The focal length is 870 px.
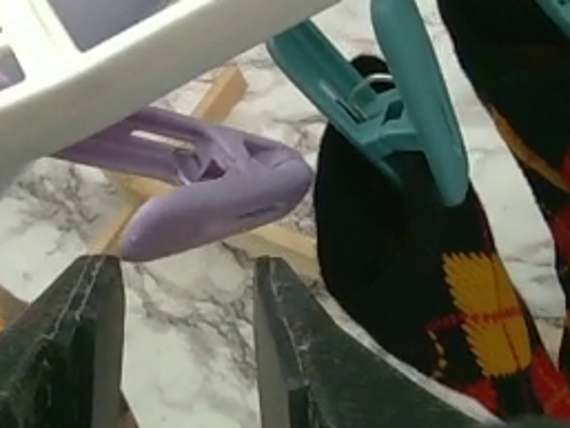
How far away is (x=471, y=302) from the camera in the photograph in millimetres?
241

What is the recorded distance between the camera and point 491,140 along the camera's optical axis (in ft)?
2.029

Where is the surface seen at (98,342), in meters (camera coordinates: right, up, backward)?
(-0.028, -0.019, -0.129)

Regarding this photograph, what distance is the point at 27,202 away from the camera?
0.743 metres

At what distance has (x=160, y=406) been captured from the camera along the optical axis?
0.583 metres

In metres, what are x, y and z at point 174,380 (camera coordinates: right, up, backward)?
(-0.076, -0.112, -0.592)

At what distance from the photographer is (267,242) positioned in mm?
601

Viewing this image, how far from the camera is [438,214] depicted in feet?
0.726

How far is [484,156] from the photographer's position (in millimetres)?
612

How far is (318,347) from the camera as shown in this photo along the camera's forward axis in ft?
0.333

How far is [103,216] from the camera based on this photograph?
0.703m
